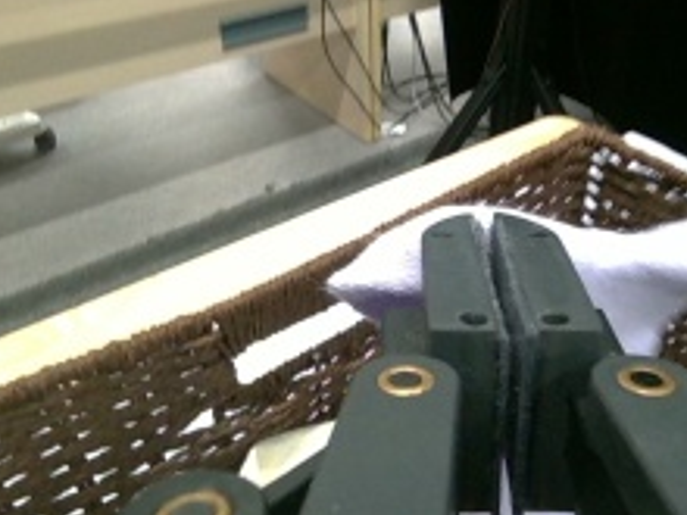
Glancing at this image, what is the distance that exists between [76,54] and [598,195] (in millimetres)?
1215

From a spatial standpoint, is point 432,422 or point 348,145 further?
point 348,145

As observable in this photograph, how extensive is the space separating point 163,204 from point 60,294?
13.57 inches

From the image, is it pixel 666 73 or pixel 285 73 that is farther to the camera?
pixel 285 73

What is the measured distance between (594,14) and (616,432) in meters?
1.628

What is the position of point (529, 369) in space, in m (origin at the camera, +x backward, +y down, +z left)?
(-0.080, 0.013, -0.022)

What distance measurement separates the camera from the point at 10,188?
174.7 cm

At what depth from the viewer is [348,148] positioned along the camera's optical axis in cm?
184.6

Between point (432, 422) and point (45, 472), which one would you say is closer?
point (432, 422)

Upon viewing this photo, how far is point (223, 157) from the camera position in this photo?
1829 millimetres

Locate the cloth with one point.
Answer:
(641, 273)

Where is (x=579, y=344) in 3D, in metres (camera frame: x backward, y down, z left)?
(-0.078, 0.010, -0.028)

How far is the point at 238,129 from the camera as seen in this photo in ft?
6.406

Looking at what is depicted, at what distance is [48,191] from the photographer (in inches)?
68.18

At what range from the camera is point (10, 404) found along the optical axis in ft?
0.801

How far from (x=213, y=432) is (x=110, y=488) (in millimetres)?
44

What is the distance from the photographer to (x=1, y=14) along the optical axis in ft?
4.044

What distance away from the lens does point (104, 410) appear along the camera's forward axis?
267mm
